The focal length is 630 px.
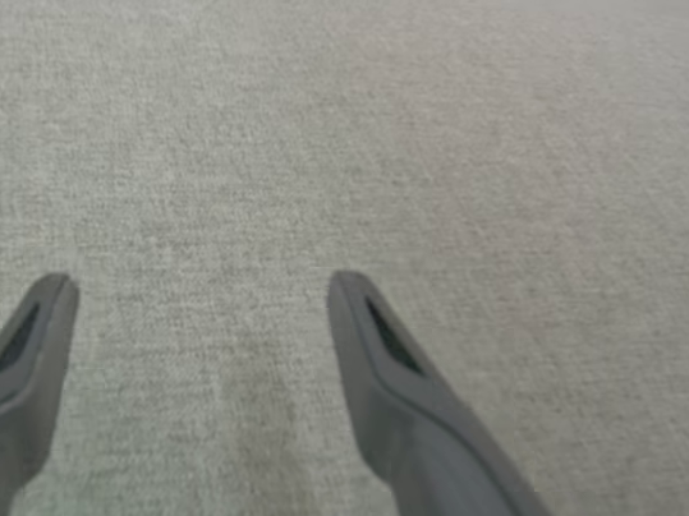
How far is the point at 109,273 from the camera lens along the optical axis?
12.8cm

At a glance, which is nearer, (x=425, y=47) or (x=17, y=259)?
(x=17, y=259)

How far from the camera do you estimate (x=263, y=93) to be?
18.8cm

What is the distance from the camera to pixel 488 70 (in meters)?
0.239

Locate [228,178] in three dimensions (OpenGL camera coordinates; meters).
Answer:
(-0.030, 0.021, -0.159)

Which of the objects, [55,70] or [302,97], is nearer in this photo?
[55,70]

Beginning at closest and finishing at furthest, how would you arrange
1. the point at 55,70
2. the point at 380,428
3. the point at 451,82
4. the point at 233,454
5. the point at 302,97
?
1. the point at 380,428
2. the point at 233,454
3. the point at 55,70
4. the point at 302,97
5. the point at 451,82

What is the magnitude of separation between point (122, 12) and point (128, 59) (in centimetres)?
3.1

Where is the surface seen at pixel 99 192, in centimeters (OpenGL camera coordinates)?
(-5.8, 1.6, -14.2)

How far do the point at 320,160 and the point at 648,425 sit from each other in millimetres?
98

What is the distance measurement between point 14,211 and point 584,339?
0.451 ft

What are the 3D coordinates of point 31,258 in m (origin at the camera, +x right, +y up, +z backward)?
(-0.067, 0.000, -0.124)

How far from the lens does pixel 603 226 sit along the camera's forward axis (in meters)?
0.196

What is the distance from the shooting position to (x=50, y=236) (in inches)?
5.08

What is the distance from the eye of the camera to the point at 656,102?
0.262 metres

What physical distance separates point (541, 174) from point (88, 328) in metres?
0.142

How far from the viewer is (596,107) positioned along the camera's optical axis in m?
0.242

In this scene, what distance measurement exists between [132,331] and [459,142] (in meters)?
0.121

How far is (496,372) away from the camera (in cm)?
14.9

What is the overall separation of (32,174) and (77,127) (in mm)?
22

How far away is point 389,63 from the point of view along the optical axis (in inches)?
8.77

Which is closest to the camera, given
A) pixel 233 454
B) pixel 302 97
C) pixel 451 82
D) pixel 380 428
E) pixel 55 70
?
pixel 380 428

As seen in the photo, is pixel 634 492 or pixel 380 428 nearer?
pixel 380 428
